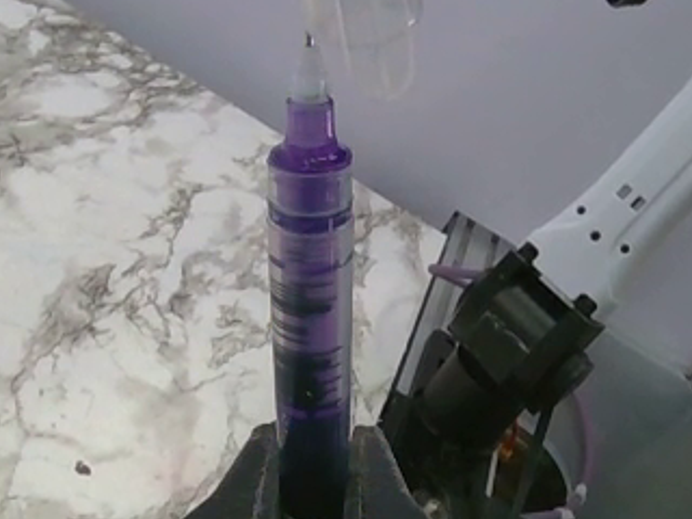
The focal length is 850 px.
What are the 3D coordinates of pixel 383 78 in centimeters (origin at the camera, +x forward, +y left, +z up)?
(8.2, -0.4, 1.7)

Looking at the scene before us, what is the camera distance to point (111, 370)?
498 millimetres

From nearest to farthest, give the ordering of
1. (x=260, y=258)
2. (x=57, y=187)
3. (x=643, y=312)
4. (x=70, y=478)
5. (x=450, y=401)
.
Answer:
1. (x=70, y=478)
2. (x=450, y=401)
3. (x=57, y=187)
4. (x=260, y=258)
5. (x=643, y=312)

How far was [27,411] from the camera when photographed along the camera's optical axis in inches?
17.71

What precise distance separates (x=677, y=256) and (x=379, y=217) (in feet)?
0.938

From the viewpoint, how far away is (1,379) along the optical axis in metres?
0.458

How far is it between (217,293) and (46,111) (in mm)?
209

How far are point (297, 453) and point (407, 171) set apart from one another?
0.743 meters

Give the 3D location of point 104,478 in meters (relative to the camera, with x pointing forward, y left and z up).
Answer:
(0.439, 0.127, -0.116)

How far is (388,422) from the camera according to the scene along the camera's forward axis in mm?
577

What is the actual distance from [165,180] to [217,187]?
0.046m

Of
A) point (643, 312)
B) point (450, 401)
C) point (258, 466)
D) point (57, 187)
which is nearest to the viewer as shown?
point (258, 466)

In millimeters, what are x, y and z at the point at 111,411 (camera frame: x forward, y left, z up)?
(475, 133, -86)

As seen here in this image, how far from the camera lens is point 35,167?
0.612 metres

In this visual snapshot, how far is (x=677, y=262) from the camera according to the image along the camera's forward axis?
804 mm

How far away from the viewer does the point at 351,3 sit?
0.258ft

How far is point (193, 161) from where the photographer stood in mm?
716

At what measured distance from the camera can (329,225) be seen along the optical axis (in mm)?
96

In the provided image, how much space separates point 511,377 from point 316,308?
43.1cm

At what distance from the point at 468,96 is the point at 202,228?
29.3 centimetres

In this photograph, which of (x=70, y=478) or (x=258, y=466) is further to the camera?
(x=70, y=478)

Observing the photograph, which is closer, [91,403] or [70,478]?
[70,478]

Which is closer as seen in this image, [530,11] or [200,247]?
[200,247]
